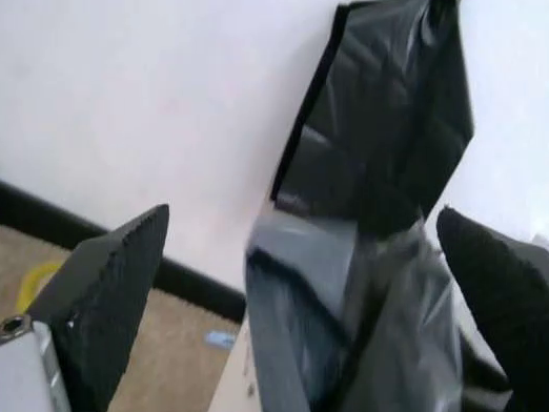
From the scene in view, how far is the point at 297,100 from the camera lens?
56.9 cm

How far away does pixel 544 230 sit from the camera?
2.676 ft

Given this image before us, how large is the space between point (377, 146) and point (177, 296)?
0.41 meters

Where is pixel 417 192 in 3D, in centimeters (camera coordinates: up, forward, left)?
(1.8, 63.4, -26.7)

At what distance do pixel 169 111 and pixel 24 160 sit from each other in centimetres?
21.5

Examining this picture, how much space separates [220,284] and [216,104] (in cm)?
25.0

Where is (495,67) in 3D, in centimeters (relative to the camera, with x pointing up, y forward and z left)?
(19.8, 65.0, -42.4)

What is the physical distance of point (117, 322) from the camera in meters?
0.09

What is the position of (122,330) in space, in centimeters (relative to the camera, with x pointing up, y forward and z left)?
(-2.6, 9.2, 4.1)

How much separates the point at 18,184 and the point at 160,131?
0.21 m

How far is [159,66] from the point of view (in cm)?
50.1

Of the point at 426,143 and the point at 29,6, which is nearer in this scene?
the point at 29,6

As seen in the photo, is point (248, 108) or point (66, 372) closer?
point (66, 372)

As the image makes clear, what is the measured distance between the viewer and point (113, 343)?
8.7 centimetres

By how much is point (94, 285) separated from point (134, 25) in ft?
1.55

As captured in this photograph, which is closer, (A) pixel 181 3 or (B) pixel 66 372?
(B) pixel 66 372

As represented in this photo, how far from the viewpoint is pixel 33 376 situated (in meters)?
0.06

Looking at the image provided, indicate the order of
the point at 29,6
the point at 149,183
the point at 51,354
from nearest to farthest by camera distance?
the point at 51,354 → the point at 29,6 → the point at 149,183

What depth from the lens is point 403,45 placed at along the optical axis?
552mm

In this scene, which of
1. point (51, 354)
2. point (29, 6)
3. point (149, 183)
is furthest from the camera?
point (149, 183)

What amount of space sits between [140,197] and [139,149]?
6.0 cm

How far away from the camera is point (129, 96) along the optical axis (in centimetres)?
50.3

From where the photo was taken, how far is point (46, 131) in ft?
1.60
